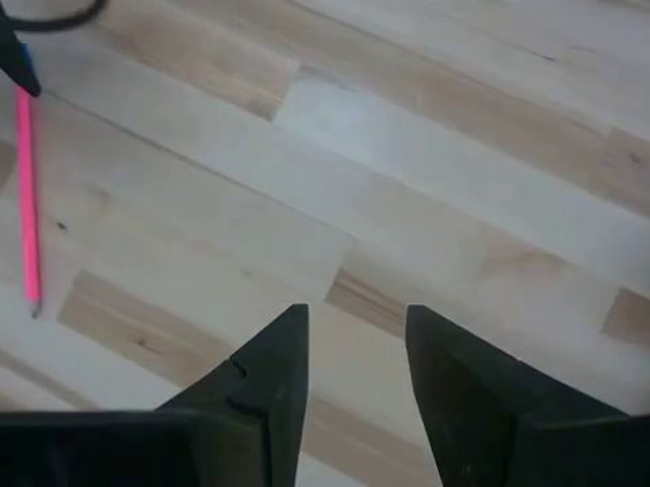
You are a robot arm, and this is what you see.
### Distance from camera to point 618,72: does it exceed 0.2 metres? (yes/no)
Yes

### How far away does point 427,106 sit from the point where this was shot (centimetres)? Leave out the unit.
28.0

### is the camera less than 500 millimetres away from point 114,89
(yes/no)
Yes

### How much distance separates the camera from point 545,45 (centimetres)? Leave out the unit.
27.9

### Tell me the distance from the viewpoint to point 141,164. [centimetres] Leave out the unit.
28.6

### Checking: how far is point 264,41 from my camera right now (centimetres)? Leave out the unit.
28.7

